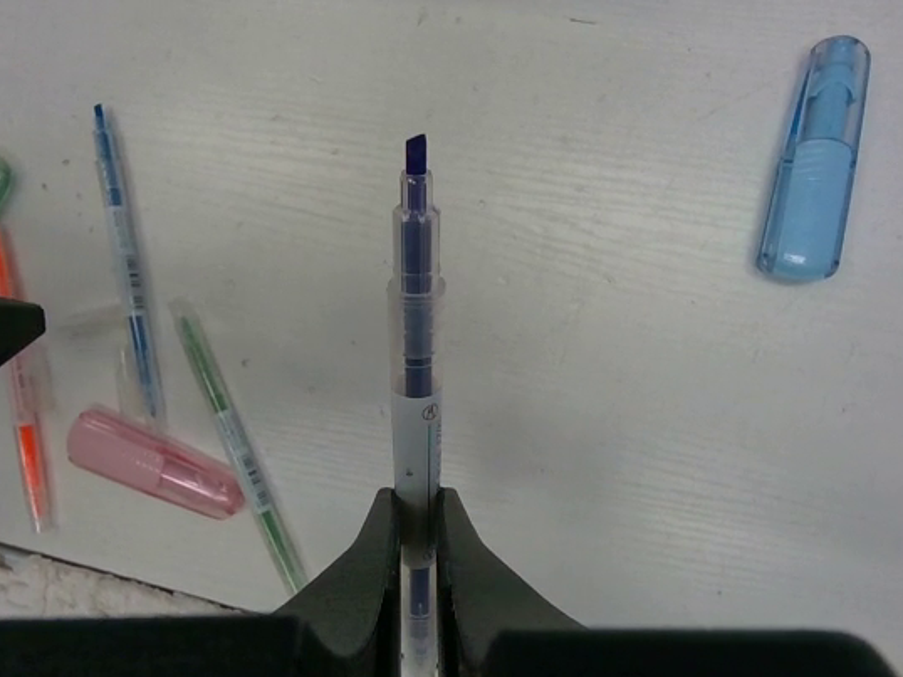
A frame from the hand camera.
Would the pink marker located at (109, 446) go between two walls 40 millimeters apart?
yes
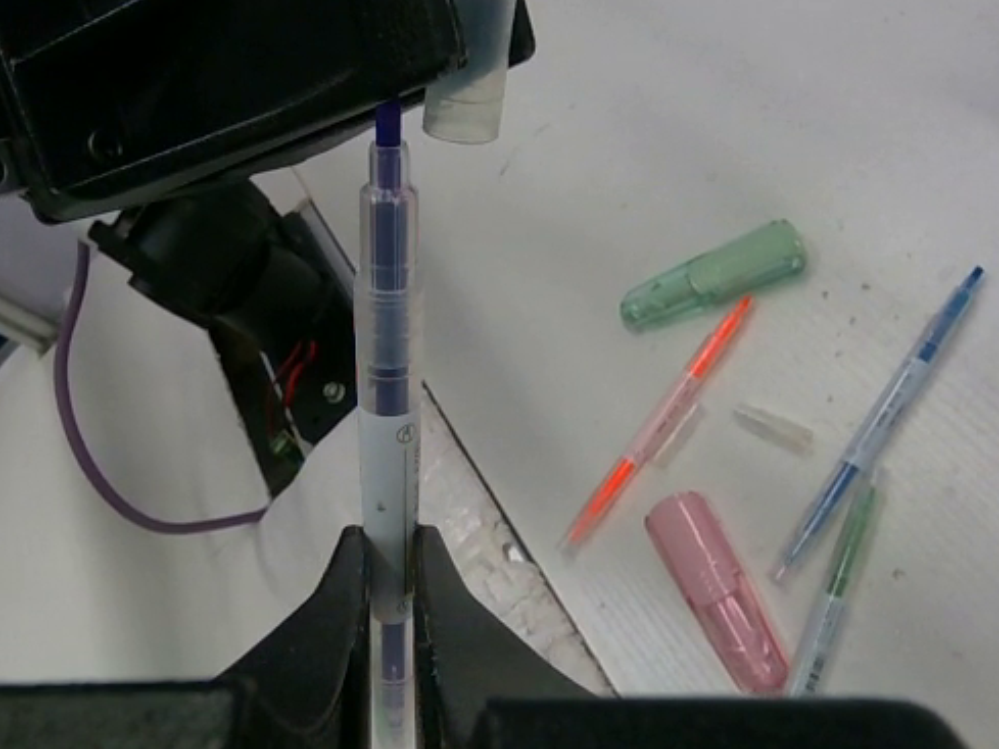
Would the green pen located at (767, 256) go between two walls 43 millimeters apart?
yes
